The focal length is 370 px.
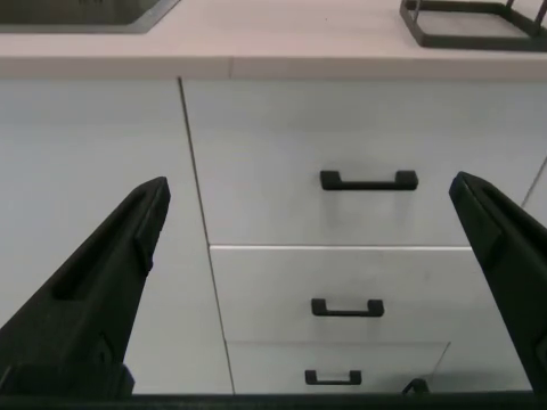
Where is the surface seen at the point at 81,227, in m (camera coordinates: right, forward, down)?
(-0.229, 0.456, 0.027)

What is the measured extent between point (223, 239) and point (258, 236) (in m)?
0.042

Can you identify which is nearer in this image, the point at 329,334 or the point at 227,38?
the point at 227,38

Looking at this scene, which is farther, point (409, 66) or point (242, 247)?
point (242, 247)

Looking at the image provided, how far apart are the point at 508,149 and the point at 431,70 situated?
139 mm

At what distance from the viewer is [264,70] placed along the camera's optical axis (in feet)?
1.055

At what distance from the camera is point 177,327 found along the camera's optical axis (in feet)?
1.901

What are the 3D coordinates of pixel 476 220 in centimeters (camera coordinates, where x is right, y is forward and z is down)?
(6.1, 11.0, 0.5)

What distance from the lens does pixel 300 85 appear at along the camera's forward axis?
13.41 inches

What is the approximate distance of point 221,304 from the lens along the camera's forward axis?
538mm

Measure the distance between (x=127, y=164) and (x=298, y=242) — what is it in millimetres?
213

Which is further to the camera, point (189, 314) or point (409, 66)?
point (189, 314)

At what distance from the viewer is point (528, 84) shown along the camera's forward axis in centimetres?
33.5

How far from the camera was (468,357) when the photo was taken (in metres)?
0.631

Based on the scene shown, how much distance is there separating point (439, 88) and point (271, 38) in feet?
0.530

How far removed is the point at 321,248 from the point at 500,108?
0.244 meters

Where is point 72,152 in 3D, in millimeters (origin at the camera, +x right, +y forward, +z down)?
(-206, 393, -54)

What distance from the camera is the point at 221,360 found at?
25.30 inches

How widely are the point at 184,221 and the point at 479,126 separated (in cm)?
33.3

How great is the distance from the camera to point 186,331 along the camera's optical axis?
586 millimetres

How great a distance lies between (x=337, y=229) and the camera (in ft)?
1.473
